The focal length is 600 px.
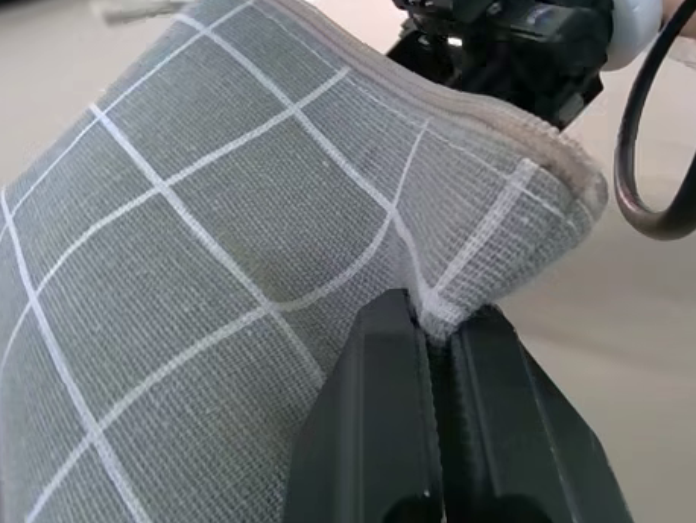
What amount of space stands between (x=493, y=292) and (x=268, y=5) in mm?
117

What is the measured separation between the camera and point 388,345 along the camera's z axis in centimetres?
6.9

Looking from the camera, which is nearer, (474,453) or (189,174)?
(474,453)

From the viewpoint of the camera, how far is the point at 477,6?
0.160 meters

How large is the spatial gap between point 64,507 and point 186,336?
0.110 feet

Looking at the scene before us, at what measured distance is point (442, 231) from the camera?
0.269 ft

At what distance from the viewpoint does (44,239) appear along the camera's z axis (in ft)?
0.492

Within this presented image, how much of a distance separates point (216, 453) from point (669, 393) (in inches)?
5.64

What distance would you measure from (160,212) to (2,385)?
2.28 inches

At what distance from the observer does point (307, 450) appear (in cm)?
6.4

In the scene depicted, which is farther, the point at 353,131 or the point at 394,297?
the point at 353,131

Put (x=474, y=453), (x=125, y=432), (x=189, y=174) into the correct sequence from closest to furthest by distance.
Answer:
(x=474, y=453), (x=125, y=432), (x=189, y=174)

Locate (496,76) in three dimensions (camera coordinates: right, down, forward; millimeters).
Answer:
(42, -52, 166)

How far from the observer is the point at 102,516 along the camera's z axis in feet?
0.298

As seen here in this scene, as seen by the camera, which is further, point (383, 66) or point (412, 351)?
point (383, 66)

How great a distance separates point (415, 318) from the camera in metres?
0.075

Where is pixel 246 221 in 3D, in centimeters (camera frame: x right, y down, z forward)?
(-2.0, -0.8, 12.4)

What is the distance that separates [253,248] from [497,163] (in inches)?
2.16

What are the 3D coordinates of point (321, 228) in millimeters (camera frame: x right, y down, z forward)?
(-5, -6, 117)

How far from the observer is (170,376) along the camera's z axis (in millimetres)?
102

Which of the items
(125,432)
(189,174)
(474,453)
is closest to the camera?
(474,453)

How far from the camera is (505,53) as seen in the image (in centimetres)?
16.2

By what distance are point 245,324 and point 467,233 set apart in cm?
4.6
